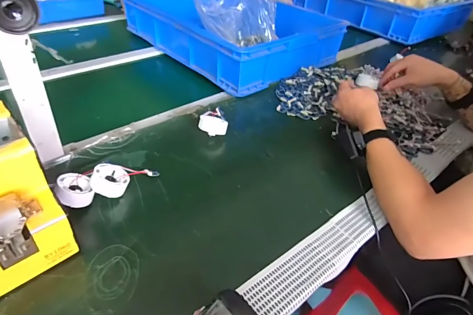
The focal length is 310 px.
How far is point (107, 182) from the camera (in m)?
0.478
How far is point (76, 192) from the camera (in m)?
0.457
